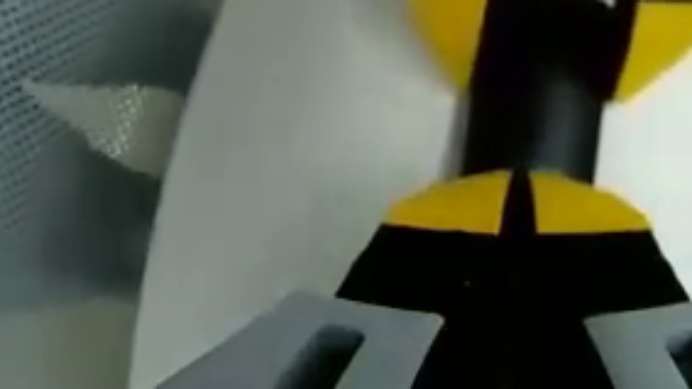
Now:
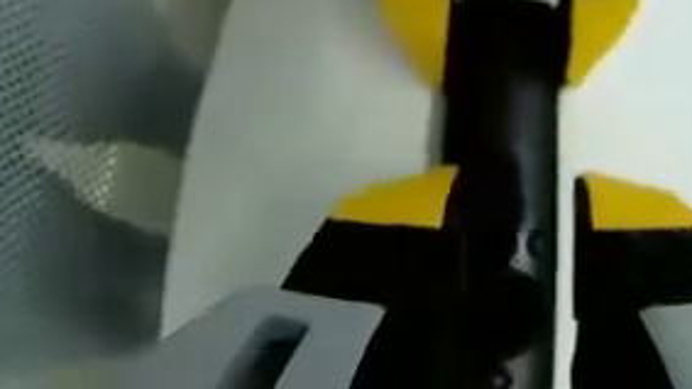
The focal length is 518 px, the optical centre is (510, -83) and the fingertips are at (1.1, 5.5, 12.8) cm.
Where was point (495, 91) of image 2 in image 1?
[529, 95]
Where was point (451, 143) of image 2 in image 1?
[474, 151]
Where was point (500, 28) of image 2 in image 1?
[541, 24]
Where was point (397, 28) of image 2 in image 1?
[417, 31]
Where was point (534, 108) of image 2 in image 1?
[573, 119]
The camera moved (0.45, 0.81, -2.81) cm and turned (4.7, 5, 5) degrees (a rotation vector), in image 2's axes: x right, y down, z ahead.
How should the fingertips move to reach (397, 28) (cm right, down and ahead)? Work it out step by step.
In image 1: (417, 31)
Lens distortion: small
Corrected for the turn = (417, 31) rotated by (-4.7, -5, -5) degrees = (380, 89)
Disparity in y = 89 − 28 = 61 px
Pixels from centre = 89 − (-83) = 172 px
Depth = (focal length × move down − pixels from centre × move ahead) ÷ disparity = (518 × 0.81 − 172 × (-2.81)) ÷ 61 = (419.58 − (-483.32)) ÷ 61 = 902.9 ÷ 61 = 14.8 cm
Right of the camera = (x − centre x) × depth ÷ focal length = (397 − 510) × 14.8 ÷ 518 = -3.2 cm
Down from the camera = (y − centre y) × depth ÷ focal length = (28 − (-83)) × 14.8 ÷ 518 = 3.2 cm
Offset = (right, down, depth) − fingertips = (-3.2, 3.2, 14.8) − (1.1, 5.5, 12.8) = (-4.3, -2.3, 2.0) cm
Between the fingers? no
